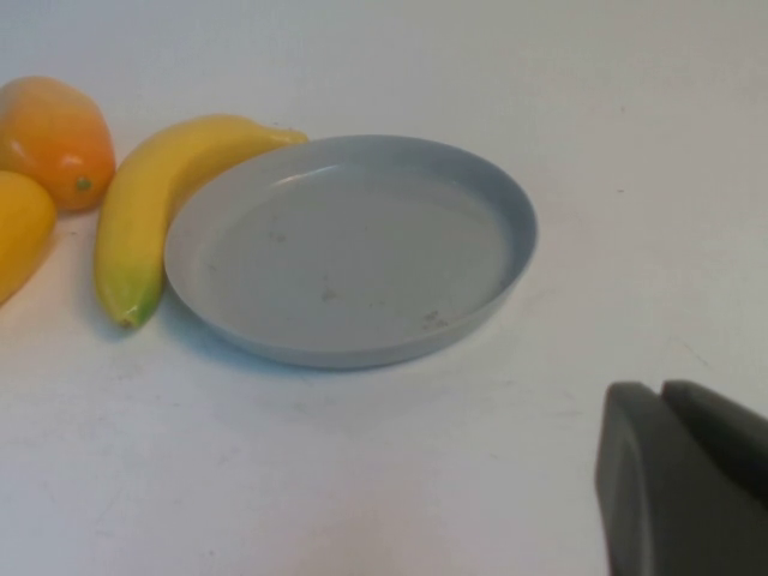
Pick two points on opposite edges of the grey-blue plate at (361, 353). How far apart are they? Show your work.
Real span ≈ 17.8 cm
Opposite edges: (166, 253), (533, 253)
Span in the image = 533 - 166 = 367 px
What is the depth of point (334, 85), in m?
0.530
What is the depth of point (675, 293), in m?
0.341
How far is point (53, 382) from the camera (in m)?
0.310
